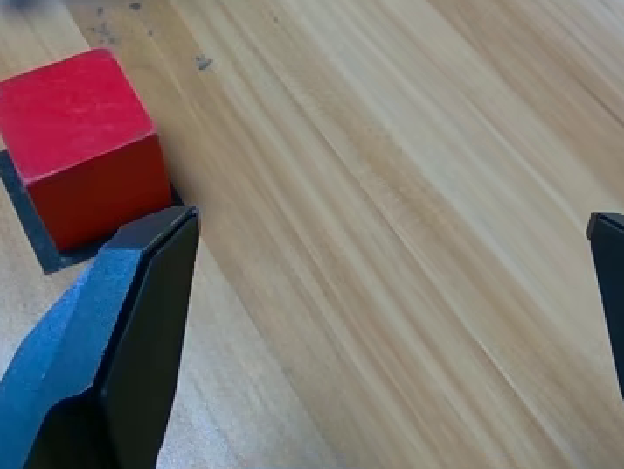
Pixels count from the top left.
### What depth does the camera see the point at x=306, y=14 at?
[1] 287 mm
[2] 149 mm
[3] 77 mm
[1]

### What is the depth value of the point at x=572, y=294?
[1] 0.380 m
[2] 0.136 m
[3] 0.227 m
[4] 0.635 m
[3]

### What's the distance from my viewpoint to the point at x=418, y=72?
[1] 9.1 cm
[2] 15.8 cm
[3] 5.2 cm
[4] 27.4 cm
[4]

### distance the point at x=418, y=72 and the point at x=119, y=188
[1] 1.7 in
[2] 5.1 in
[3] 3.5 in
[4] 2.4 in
[2]

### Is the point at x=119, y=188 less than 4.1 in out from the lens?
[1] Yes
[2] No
[2]

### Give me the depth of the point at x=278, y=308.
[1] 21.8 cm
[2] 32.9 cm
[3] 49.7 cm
[1]

